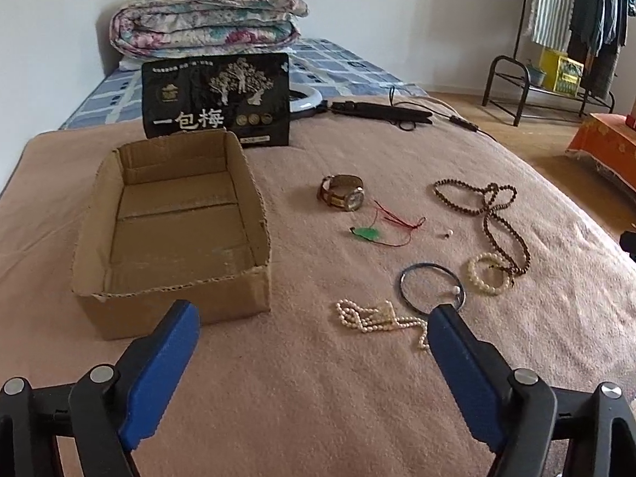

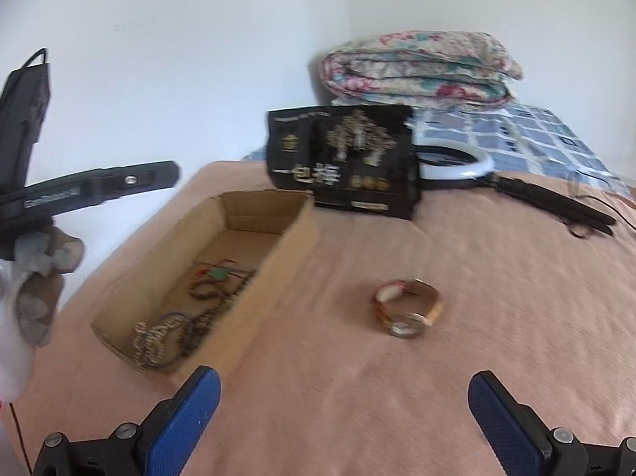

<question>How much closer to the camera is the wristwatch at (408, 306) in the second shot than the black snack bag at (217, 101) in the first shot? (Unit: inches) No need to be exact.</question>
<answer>9 inches</answer>
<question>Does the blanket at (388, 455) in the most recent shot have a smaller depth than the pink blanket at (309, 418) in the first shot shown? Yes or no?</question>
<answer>yes</answer>
